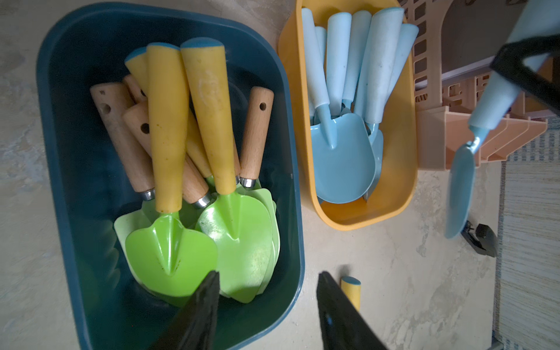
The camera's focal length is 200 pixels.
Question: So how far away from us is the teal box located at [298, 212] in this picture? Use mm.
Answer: 175

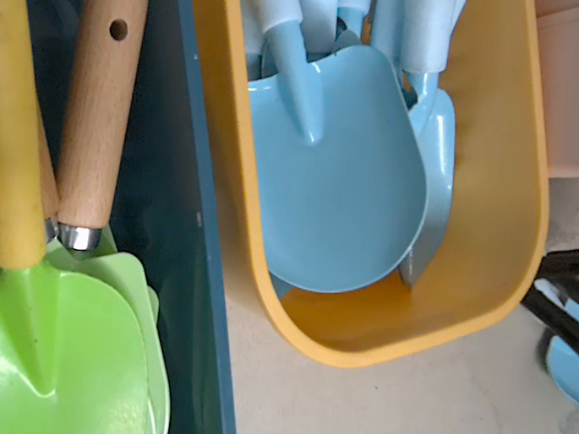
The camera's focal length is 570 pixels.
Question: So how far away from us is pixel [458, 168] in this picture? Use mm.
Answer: 312

